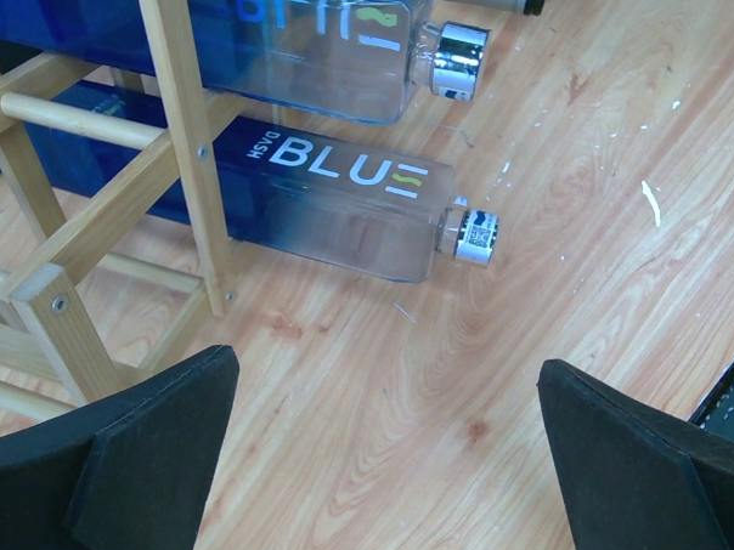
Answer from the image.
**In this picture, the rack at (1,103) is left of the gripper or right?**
Hmm, left.

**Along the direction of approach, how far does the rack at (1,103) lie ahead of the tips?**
Something like 16.4 centimeters.

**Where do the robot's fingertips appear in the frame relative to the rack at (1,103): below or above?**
The robot's fingertips appear below the rack at (1,103) in the frame.

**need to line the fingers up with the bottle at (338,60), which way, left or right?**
Left, I think.

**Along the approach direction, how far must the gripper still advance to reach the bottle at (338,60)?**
16.2 centimeters forward.

